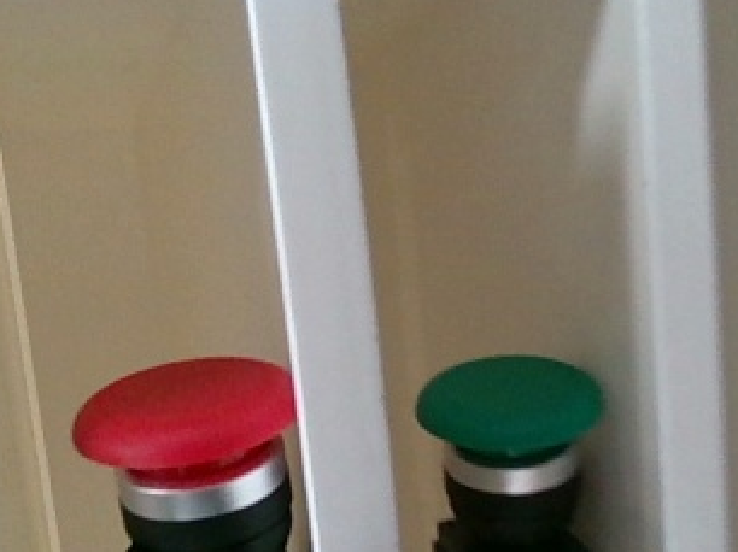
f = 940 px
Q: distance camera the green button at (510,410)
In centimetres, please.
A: 18.7 centimetres or so.
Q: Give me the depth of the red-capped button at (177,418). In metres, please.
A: Roughly 0.164 metres.
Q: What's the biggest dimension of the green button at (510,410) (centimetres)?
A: close to 3.8 centimetres
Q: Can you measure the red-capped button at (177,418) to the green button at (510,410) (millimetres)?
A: ~64 millimetres
